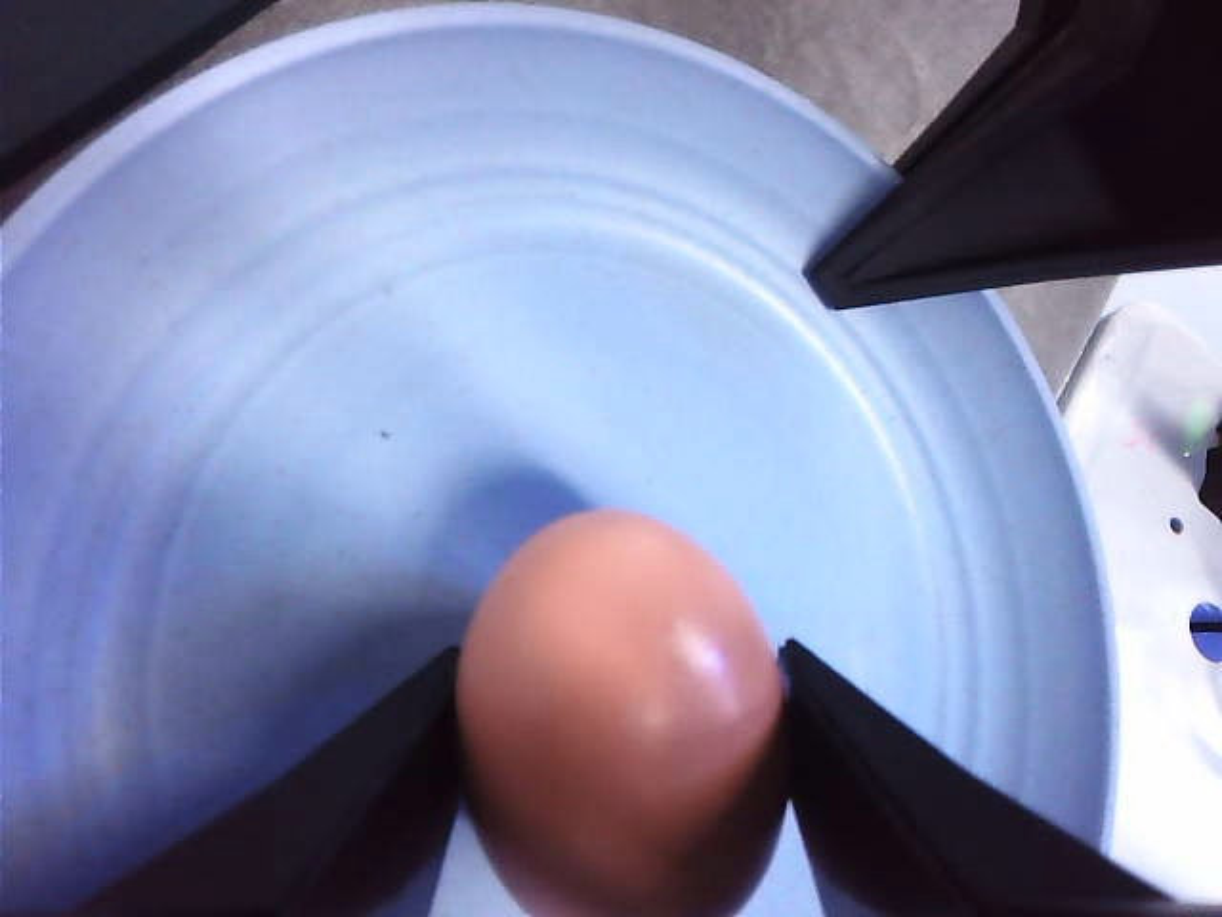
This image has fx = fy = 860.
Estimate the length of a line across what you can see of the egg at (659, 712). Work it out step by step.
Real span ≈ 3.9 cm
Edges: (459, 712), (781, 712)
Span in pixels = 781 - 459 = 322 px
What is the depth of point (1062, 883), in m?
0.070
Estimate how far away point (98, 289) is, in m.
0.106
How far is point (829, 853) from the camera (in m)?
0.101
